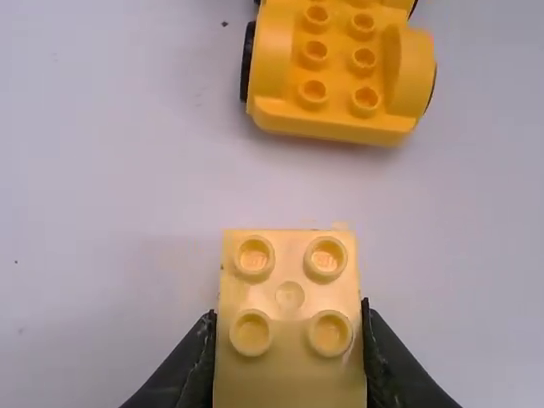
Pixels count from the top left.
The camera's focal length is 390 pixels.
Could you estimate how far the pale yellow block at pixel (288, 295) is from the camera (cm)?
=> 9.0 centimetres
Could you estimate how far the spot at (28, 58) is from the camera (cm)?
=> 13.9 centimetres
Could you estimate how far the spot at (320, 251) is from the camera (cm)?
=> 9.5 centimetres
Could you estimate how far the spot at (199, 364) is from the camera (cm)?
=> 7.4 centimetres
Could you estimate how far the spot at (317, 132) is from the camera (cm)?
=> 12.4 centimetres
